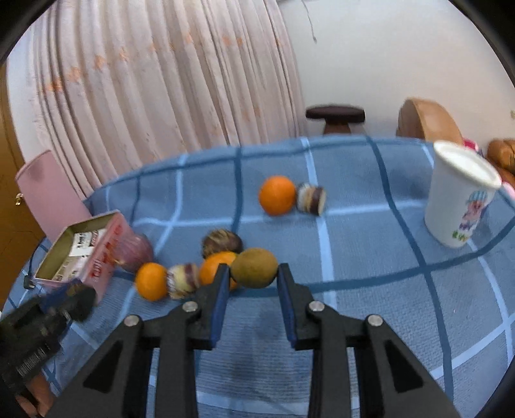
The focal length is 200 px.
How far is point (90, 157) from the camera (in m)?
0.746
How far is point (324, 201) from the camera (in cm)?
22.5
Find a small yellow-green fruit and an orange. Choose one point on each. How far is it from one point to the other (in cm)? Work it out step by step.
Small yellow-green fruit: at (254, 269), depth ~ 11.3 cm
Orange: at (277, 192), depth ~ 22.7 cm
Difference across the image ~ 6.7 cm
Depth difference = 22.7 - 11.3 = 11.4 cm
Distance = sqrt(difference across the image**2 + depth difference**2) = sqrt(6.7**2 + 11.4**2) = 13.2 cm
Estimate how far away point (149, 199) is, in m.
0.331
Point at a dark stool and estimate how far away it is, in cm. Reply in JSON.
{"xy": [338, 116], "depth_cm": 152.7}
